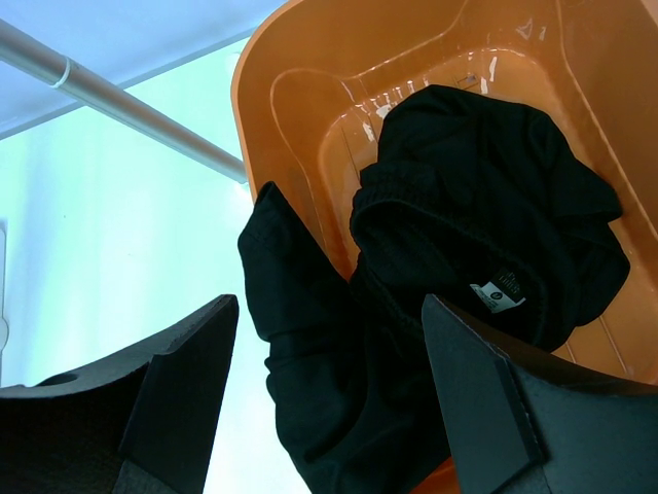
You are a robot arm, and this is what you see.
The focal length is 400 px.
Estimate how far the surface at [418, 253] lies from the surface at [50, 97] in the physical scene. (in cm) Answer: Best guess: 71.8 cm.
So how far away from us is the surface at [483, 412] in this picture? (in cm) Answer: It's about 9.2 cm away.
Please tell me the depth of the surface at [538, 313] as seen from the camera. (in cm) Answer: Somewhere near 25.5 cm.
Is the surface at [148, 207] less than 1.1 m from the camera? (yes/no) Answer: Yes.
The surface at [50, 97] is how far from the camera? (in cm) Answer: The camera is 67.8 cm from the surface at [50, 97].
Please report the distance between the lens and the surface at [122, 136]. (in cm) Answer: 61.4 cm from the camera.
